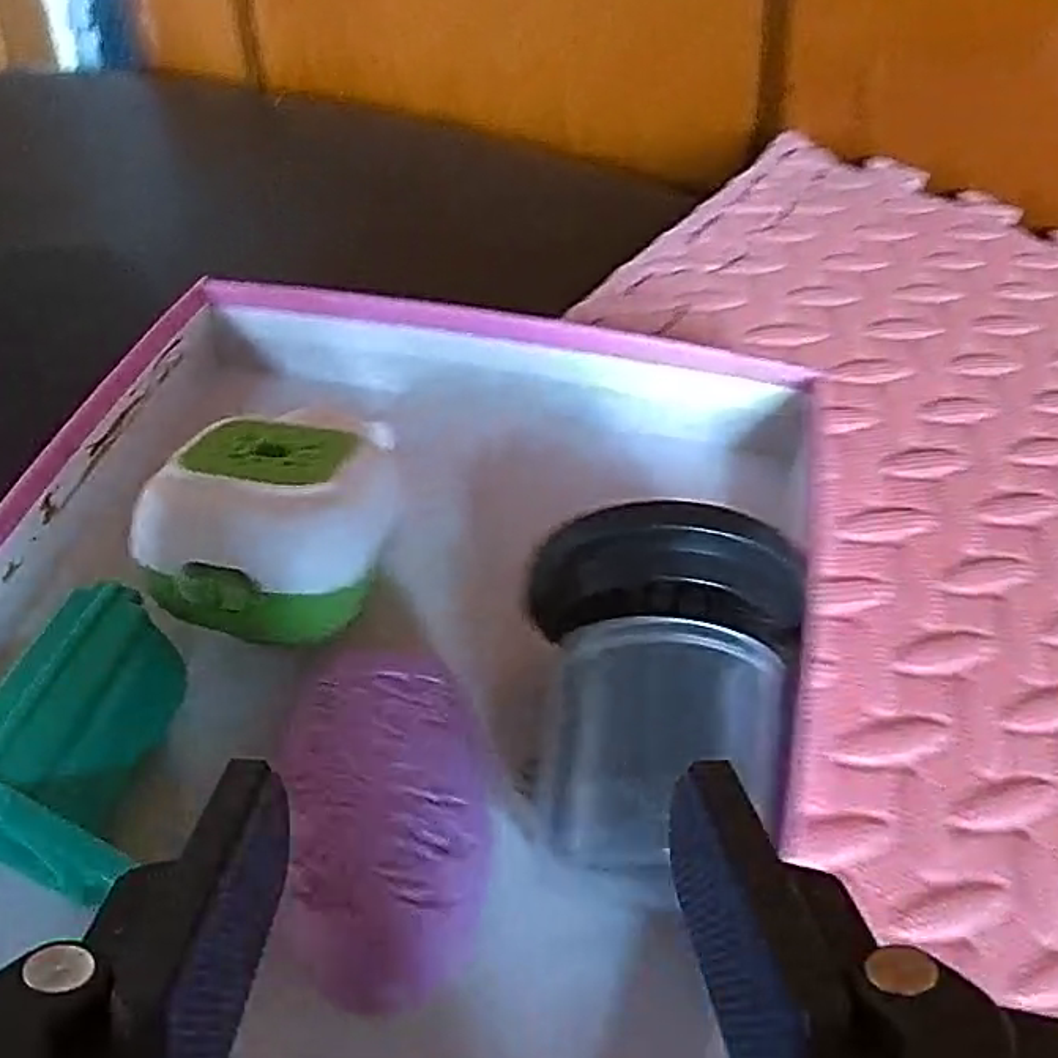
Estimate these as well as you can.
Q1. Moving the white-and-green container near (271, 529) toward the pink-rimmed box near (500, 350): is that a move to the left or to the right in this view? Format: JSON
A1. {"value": "right"}

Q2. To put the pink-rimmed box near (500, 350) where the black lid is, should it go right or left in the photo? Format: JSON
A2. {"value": "right"}

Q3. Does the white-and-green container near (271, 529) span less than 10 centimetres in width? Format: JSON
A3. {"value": true}

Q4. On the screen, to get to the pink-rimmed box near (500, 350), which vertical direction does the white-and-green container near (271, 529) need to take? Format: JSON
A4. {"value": "up"}

